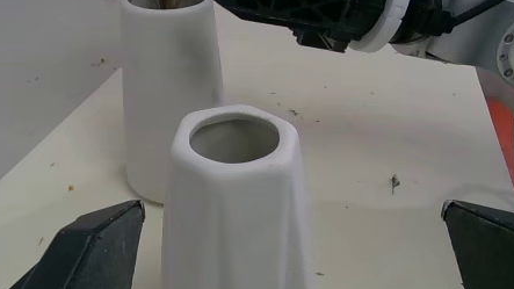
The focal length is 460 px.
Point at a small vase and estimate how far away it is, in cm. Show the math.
Position in the image: (172, 76)
Edges: (124, 96), (221, 93)
Span in pixels = sqrt((221 - 124)^2 + (96 - 93)^2) = 97 px
True span: about 6.2 cm
Depth = focal length * true span / span in pixels = 460 * 6.2 / 97 = 29.4 cm
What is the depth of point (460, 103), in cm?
46.0
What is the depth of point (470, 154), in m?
0.389
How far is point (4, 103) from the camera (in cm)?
44.1
